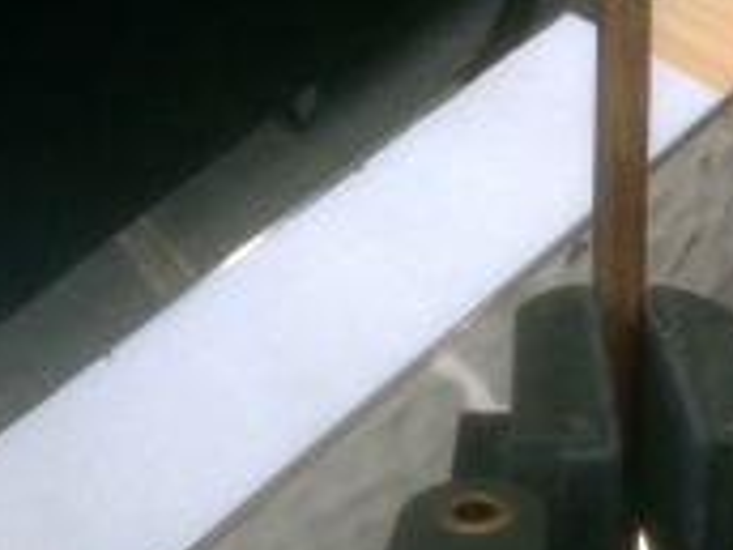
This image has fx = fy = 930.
Of the spot at (513, 87) and the spot at (66, 296), nearest the camera position is the spot at (513, 87).
Measured in 3D, the distance from the spot at (74, 236) to the spot at (66, 296) is 12.9 cm.
The vector from the spot at (159, 492) to the spot at (513, 87) has a length of 21.9 cm.
The z-distance from the camera to the spot at (104, 223) is 133.5 cm.
